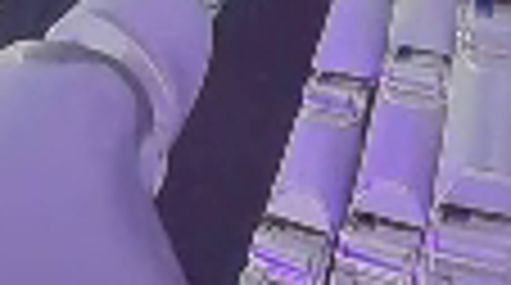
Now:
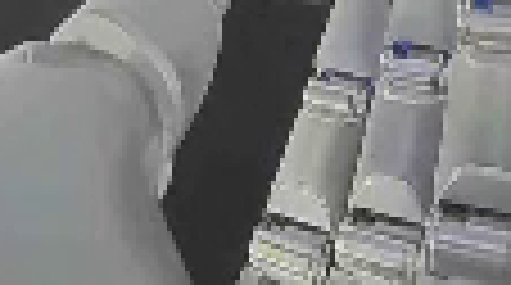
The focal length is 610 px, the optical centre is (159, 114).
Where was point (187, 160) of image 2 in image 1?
hidden
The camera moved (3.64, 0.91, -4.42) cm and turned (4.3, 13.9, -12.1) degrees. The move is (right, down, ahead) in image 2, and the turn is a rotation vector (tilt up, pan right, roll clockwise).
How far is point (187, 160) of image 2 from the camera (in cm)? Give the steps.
Same point in image 1: hidden, so can't triangulate
Estimated depth ≈ 77.5 cm
